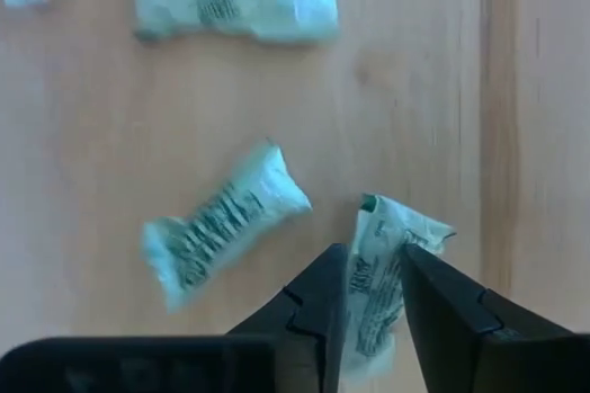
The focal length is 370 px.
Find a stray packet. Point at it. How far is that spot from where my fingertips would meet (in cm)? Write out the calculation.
Where the fingertips would meet: pixel (381, 264), depth ≈ 10.9 cm
Stray packet: pixel (195, 243), depth ≈ 10.5 cm
Ahead = object depth - fingertip depth = 10.5 - 10.9 = -0.4 cm
Right of the fingertips ≈ -5.3 cm
Down from the fingertips ≈ -0.7 cm
Straight-line distance = sqrt(ahead^2 + right^2 + down^2) = sqrt((-0.4)^2 + (-5.3)^2 + (-0.7)^2) = 5.4 cm
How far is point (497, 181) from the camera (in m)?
0.111
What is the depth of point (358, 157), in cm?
11.1
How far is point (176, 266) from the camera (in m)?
0.106
